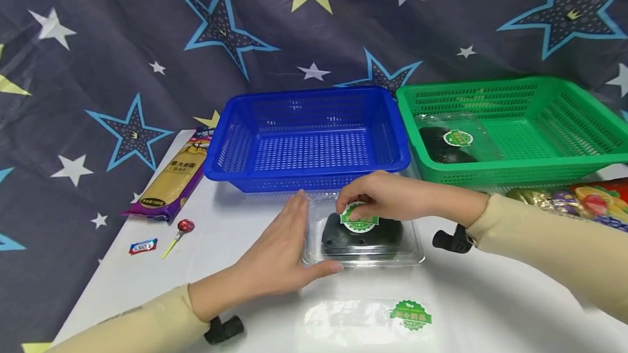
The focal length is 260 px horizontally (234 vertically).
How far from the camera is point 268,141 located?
0.634m

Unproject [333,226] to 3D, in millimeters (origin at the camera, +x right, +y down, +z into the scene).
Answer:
(29, 85, 405)

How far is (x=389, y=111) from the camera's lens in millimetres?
506

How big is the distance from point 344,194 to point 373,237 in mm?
99

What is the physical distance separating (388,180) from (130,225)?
49.4cm

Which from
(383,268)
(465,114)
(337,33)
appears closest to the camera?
(383,268)

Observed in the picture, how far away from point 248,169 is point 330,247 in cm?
27.8

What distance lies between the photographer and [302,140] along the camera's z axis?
0.625 m

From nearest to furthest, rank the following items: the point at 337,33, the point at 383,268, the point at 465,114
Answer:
the point at 383,268
the point at 337,33
the point at 465,114

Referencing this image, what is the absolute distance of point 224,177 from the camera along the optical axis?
0.451m

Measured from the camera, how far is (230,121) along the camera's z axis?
1.823 ft

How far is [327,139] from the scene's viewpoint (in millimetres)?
621

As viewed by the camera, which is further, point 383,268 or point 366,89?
point 366,89

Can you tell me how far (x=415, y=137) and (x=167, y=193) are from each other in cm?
47.7

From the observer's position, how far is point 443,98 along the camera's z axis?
578mm

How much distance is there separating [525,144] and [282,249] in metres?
0.559

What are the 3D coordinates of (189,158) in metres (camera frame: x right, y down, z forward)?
(-0.273, -0.044, 0.590)

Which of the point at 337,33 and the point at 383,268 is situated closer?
the point at 383,268

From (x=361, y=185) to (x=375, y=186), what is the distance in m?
0.020

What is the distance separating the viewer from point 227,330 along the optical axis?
32.9cm

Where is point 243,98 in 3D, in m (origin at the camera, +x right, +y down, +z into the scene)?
(-0.154, -0.190, 0.588)

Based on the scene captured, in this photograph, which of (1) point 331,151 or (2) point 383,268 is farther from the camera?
(1) point 331,151

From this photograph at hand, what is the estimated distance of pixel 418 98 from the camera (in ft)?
1.897
